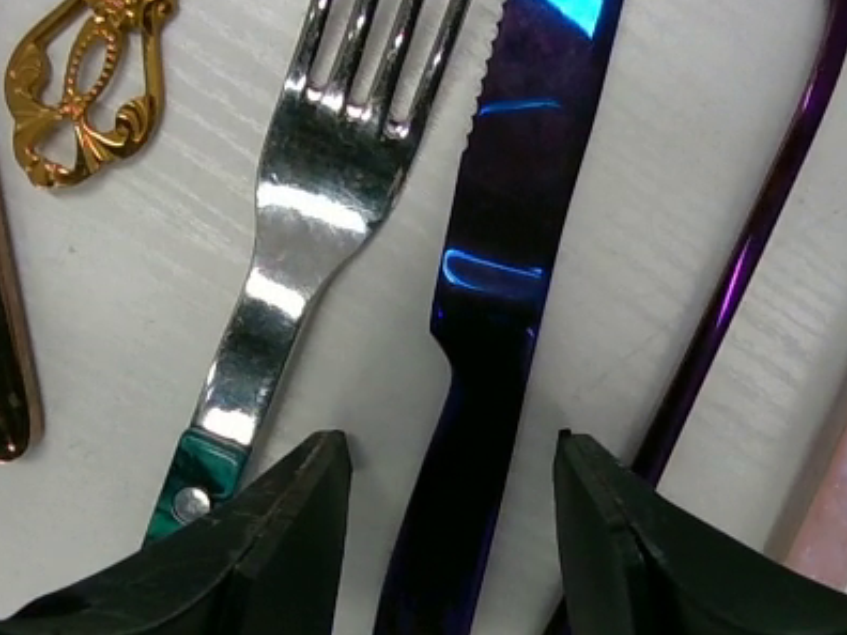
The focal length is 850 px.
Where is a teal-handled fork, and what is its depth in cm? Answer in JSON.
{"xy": [339, 152], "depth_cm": 14.0}
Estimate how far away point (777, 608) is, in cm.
6.9
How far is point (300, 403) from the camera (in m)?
0.15
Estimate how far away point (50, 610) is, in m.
0.07
